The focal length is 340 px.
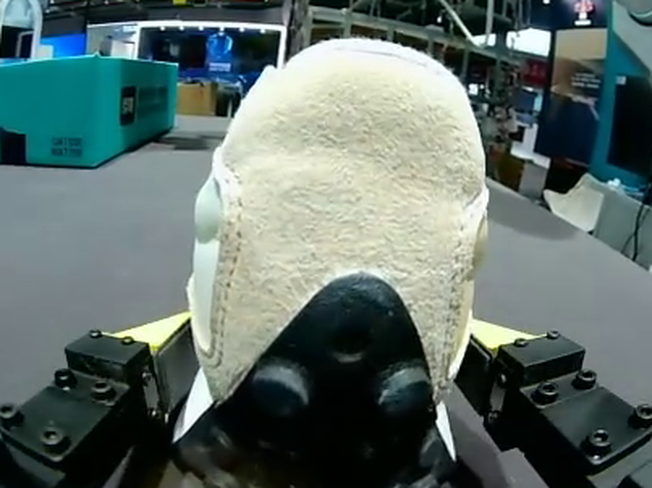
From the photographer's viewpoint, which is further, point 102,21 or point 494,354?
point 102,21

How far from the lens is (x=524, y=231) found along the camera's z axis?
32.3 centimetres

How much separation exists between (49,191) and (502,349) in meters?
0.39

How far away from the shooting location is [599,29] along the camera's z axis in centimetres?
245.7

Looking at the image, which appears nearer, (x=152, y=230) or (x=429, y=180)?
(x=429, y=180)

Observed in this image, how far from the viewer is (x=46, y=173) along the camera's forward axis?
0.31 metres

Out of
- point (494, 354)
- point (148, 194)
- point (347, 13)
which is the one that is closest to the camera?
point (494, 354)

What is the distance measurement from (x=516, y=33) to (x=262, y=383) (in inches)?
116.34

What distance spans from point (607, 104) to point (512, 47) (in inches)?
39.32

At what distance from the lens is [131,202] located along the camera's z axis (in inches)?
10.95

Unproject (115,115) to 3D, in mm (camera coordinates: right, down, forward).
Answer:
(-293, -166, 383)

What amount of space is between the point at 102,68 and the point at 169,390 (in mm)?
414

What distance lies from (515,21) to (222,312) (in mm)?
2948

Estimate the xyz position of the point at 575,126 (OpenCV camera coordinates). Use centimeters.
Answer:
(319.4, -139.1, 333.7)

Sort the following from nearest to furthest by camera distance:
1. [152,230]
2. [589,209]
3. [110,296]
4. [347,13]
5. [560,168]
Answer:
[110,296], [152,230], [589,209], [347,13], [560,168]

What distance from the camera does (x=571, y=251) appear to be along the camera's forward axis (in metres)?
0.29

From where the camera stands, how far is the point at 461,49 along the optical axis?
213.4cm

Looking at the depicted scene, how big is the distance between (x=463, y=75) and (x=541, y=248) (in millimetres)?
2631

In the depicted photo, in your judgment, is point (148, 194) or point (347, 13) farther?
point (347, 13)

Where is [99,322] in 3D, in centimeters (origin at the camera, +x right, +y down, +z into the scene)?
(-11.2, 4.3, 14.1)

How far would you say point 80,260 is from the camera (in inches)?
7.21

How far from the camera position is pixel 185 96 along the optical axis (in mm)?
2798

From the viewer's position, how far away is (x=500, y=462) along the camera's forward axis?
0.10m
